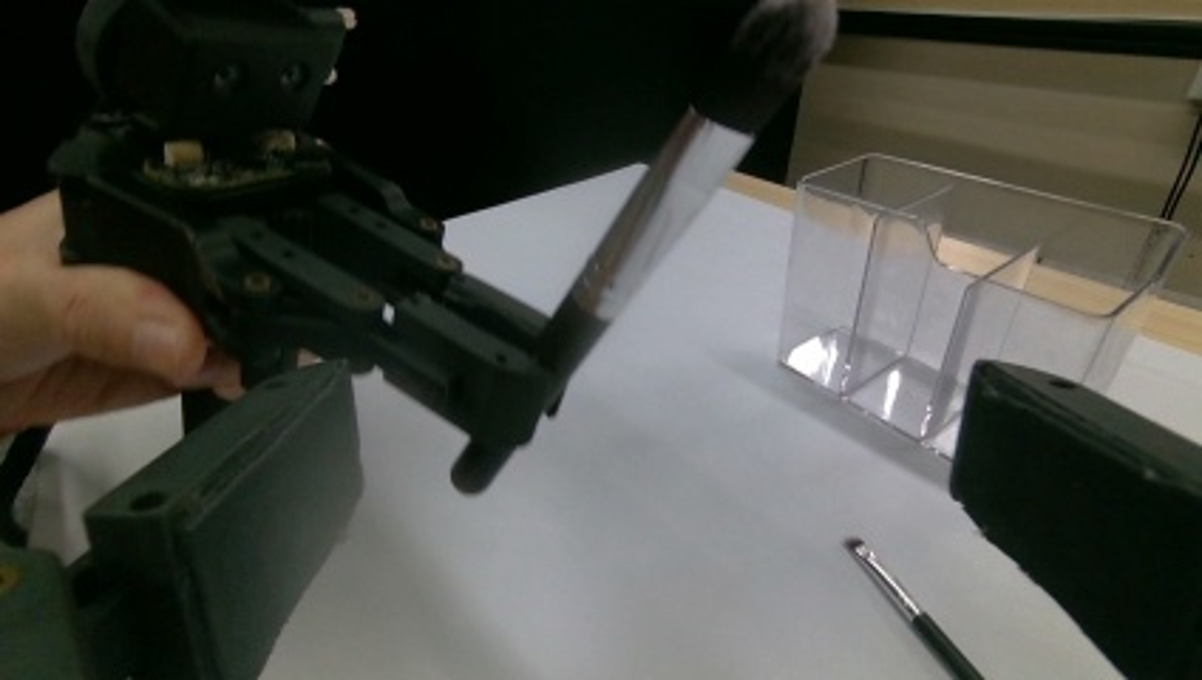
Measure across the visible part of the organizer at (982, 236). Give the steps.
Physical span ≈ 11.7 cm
Edge pixels: (936, 449), (999, 182)
Span in pixels = √((999 - 936)² + (449 - 182)²) = 274 px
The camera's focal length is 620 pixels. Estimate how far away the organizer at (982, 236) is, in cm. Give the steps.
Depth = focal length · physical span / span in pixels = 620 · 11.7 / 274 = 26.5 cm
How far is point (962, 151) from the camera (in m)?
1.357
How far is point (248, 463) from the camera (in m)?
0.063
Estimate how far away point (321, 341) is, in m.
0.139
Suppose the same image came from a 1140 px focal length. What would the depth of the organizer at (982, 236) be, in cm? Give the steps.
Depth = focal length · physical span / span in pixels = 1140 · 11.7 / 274 = 48.7 cm
